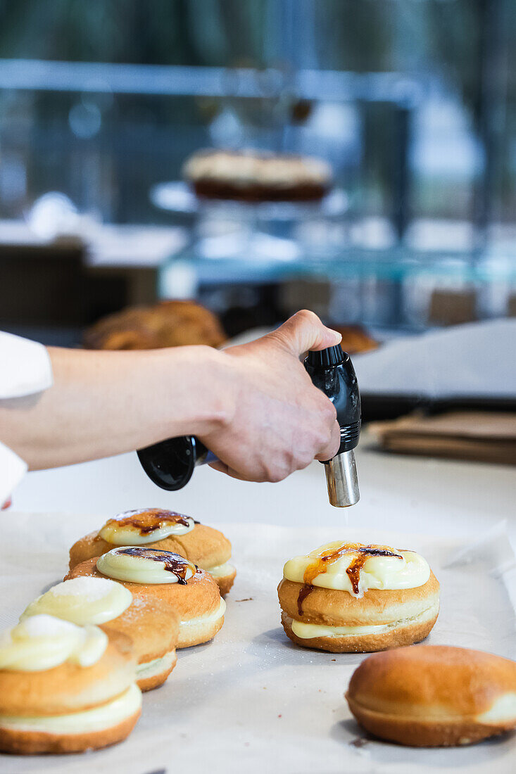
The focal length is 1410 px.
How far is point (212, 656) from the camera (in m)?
0.826
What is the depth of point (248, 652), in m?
0.834
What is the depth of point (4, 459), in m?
0.686
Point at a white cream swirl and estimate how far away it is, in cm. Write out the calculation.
Position in the image: (368, 572)
Edge pixels: (284, 567), (429, 572)
Apparent span = sqrt((429 - 284)^2 + (572 - 567)^2) = 145 px
True span ≈ 8.6 cm
Distance from the camera = focal length * true span / apparent span = 1410 * 8.6 / 145 = 83.6 cm
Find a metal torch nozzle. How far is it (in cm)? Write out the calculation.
Position in the image: (343, 480)
Edge pixels: (341, 452), (343, 507)
Apparent span = sqrt((343 - 341)^2 + (507 - 452)^2) = 55 px
True span ≈ 3.2 cm
Distance from the camera = focal length * true span / apparent span = 1410 * 3.2 / 55 = 82.0 cm
